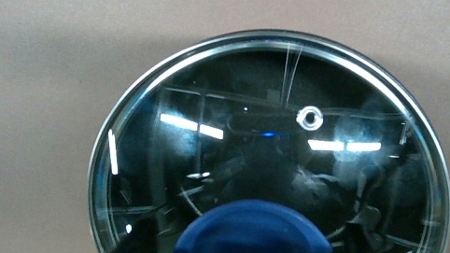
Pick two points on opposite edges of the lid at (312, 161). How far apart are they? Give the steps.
Real size ~ 16.3 cm
Opposite edges: (90, 202), (436, 139)
Apparent size = sqrt((436 - 90)**2 + (202 - 139)**2) = 352 px
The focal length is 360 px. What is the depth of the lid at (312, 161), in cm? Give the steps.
Depth = focal length * real size / apparent size = 360 * 16.3 / 352 = 16.7 cm
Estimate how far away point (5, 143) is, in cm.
26.6
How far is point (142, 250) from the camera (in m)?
0.14
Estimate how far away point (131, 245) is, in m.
0.13
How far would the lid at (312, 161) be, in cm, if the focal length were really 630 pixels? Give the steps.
Depth = focal length * real size / apparent size = 630 * 16.3 / 352 = 29.2 cm
